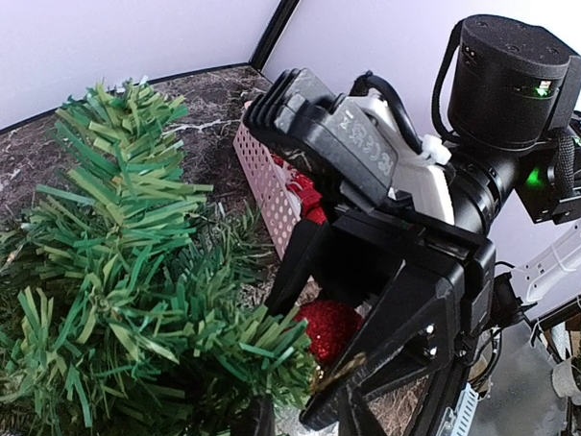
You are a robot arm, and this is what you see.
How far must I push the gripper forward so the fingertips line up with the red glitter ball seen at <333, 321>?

0.054 meters

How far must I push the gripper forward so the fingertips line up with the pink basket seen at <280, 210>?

0.347 meters

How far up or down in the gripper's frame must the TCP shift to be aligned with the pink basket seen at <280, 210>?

Down 0.064 meters

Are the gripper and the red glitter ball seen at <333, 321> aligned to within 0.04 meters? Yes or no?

Yes

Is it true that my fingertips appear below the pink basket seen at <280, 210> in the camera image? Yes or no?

Yes

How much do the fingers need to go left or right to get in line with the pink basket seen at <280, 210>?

Left 0.029 meters

